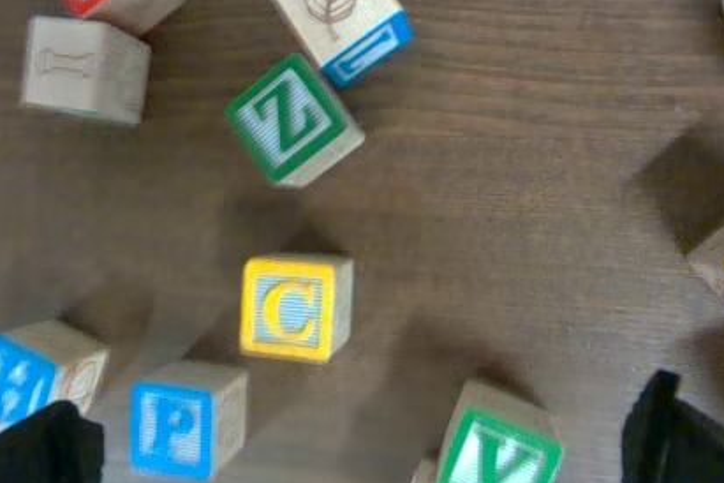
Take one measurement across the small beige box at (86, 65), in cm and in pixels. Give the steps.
Real size ~ 3.2 cm
Edge pixels: (79, 113), (94, 21)
Size in the image = sqrt((94 - 79)**2 + (113 - 21)**2) = 93 px
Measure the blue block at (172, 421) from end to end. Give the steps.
Real size ~ 3.1 cm
Edge pixels: (172, 386), (172, 476)
Size in the image = 476 - 386 = 90 px
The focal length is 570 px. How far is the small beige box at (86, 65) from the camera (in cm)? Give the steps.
Distance from the camera = focal length * real size / size in the image = 570 * 3.2 / 93 = 19.6 cm
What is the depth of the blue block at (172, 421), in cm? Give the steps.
Distance from the camera = focal length * real size / size in the image = 570 * 3.1 / 90 = 19.6 cm
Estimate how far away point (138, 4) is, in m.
0.207
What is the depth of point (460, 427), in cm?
17.0
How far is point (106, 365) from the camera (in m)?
0.233
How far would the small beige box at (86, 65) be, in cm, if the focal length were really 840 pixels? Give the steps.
Distance from the camera = focal length * real size / size in the image = 840 * 3.2 / 93 = 28.9 cm
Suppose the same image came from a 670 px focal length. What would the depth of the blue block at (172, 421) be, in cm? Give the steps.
Distance from the camera = focal length * real size / size in the image = 670 * 3.1 / 90 = 23.1 cm
